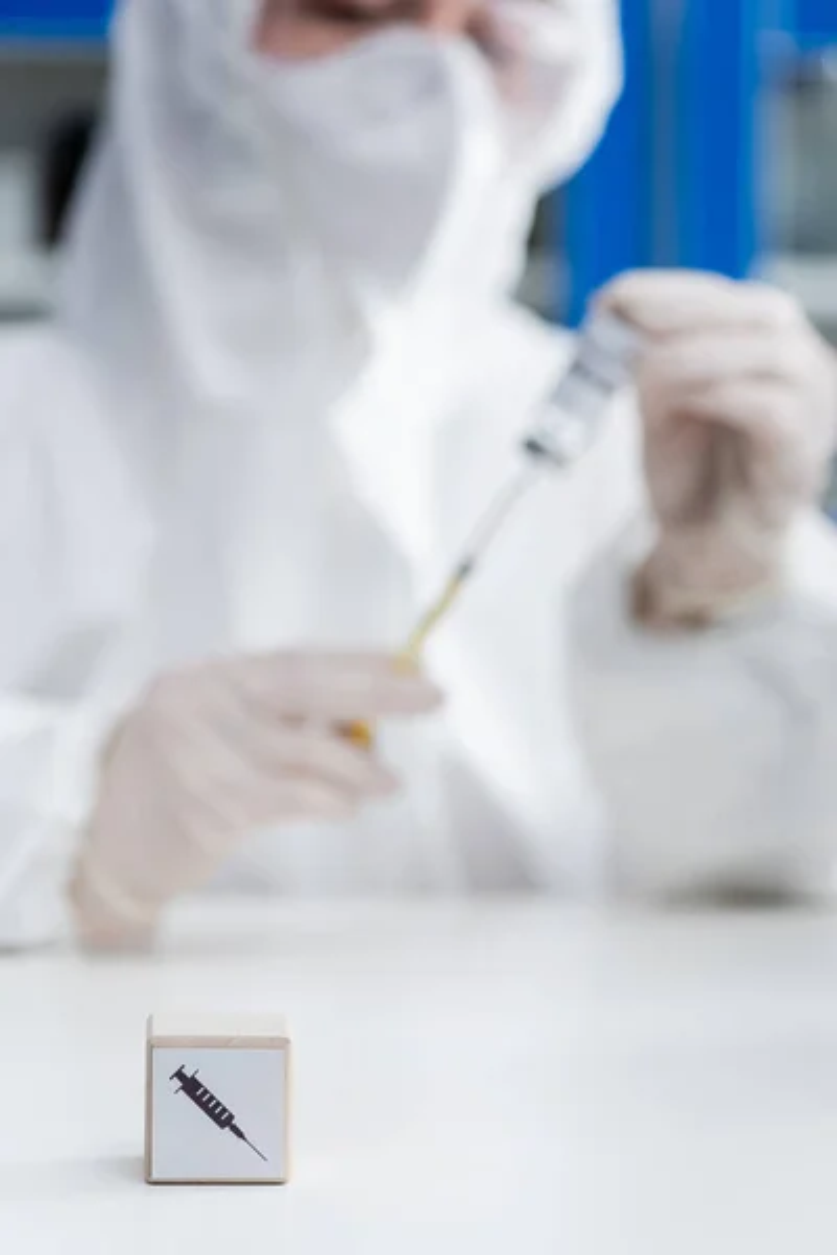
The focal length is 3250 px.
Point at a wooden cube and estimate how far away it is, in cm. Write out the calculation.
Pixel: (216, 1101)
Opposite edges: (216, 1015), (216, 1182)
Span in pixels = 1182 - 1015 = 167 px
Physical span: about 3.6 cm
Distance from the camera = focal length * physical span / span in pixels = 3250 * 3.6 / 167 = 70.1 cm
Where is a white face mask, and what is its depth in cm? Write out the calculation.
Pixel: (394, 160)
Opposite edges: (319, 61), (490, 285)
Span in pixels = sqrt((490 - 319)^2 + (285 - 61)^2) = 282 px
Physical span: about 10.5 cm
Distance from the camera = focal length * physical span / span in pixels = 3250 * 10.5 / 282 = 121.0 cm
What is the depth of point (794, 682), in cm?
113.8
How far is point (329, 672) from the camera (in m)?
0.994
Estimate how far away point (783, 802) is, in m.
1.131
